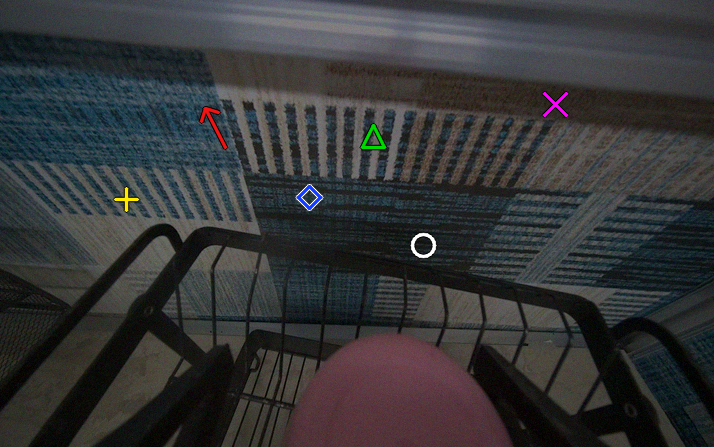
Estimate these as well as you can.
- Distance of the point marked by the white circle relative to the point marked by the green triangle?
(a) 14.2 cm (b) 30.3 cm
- (a) 14.2 cm
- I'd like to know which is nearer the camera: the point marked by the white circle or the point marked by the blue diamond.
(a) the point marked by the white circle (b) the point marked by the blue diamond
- (b) the point marked by the blue diamond
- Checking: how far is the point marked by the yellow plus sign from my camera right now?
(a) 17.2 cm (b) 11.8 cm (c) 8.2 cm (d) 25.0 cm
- (d) 25.0 cm
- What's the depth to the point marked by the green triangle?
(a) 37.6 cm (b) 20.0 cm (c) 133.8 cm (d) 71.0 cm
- (b) 20.0 cm
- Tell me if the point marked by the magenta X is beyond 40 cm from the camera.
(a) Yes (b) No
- (b) No
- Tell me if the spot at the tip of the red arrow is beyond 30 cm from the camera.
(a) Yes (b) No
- (b) No
